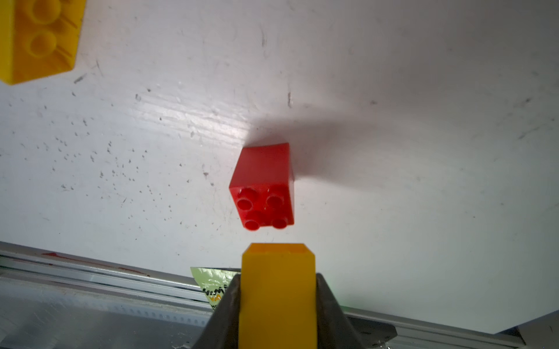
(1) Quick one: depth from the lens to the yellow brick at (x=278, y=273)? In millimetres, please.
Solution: Somewhere near 81 millimetres.
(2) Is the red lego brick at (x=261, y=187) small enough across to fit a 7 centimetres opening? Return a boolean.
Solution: true
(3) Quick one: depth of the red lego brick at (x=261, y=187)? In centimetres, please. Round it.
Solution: The depth is 10 centimetres.
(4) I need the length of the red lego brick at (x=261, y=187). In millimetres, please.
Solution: It measures roughly 47 millimetres.
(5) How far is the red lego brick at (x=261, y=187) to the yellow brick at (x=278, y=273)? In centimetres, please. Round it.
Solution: That's roughly 4 centimetres.
